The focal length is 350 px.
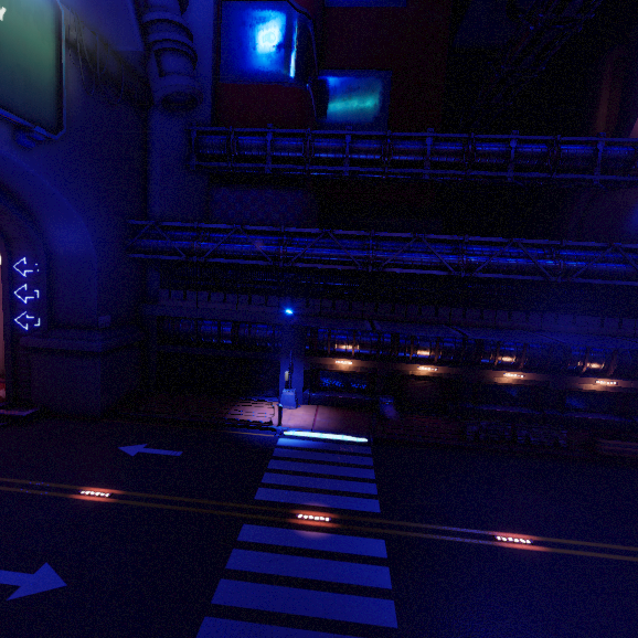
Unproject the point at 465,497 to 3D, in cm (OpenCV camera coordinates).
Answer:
(567, 692, 1380)

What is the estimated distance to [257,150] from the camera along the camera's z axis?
75.4ft

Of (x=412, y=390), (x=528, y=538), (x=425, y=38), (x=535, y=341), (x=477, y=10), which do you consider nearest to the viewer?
(x=528, y=538)

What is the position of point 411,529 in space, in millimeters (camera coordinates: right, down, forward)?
(3059, 6990, 11805)

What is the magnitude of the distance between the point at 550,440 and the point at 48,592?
2095cm

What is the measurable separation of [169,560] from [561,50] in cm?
6629

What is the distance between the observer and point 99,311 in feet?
61.5

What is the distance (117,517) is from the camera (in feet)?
37.6

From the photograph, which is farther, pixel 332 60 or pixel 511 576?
pixel 332 60

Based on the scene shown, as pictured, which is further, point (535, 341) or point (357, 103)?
point (357, 103)

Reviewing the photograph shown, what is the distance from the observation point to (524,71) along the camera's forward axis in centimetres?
2649

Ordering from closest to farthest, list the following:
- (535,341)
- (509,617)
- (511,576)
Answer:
(509,617) < (511,576) < (535,341)

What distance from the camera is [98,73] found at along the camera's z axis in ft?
54.4

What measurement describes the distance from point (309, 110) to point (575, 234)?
2273 cm

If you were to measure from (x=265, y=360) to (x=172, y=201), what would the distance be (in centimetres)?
1196

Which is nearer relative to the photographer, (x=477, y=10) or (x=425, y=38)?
(x=425, y=38)

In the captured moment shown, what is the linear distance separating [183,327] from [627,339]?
981 inches

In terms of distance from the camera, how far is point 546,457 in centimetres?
1754

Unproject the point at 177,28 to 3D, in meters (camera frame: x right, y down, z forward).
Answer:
(-7.35, -15.05, 18.12)

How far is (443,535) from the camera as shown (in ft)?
38.0

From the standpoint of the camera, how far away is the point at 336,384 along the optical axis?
74.5 feet

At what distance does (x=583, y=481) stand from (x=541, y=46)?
86.1ft

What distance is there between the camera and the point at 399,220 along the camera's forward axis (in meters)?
31.3
